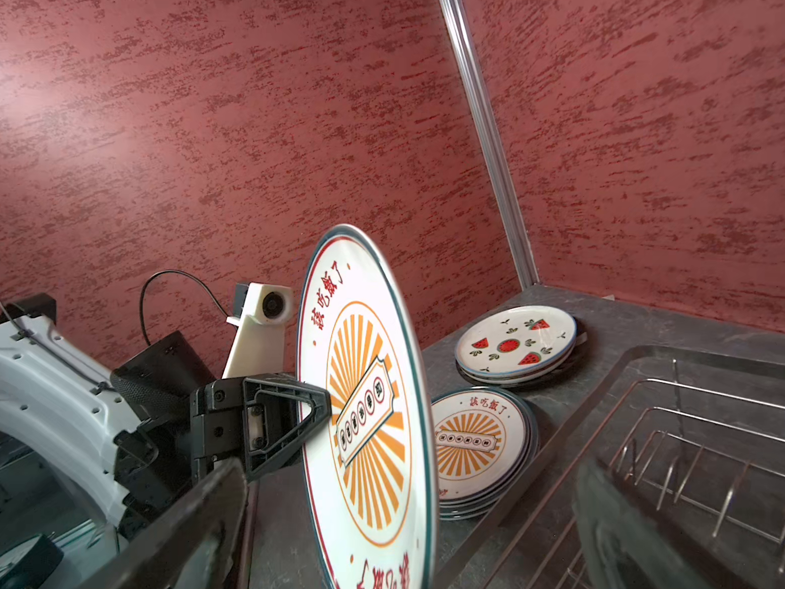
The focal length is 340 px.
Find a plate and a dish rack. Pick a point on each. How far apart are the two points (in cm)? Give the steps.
Plate: at (516, 341), depth ≈ 59.9 cm
Dish rack: at (754, 448), depth ≈ 32.6 cm
Gap in the image plane ≈ 15.0 cm
Depth gap = 59.9 - 32.6 = 27.3 cm
Distance = √(gap in the image plane² + depth gap²) = √(15.0² + 27.3²) = 31.1 cm
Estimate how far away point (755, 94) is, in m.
0.379
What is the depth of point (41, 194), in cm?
56.8
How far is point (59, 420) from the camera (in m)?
0.343
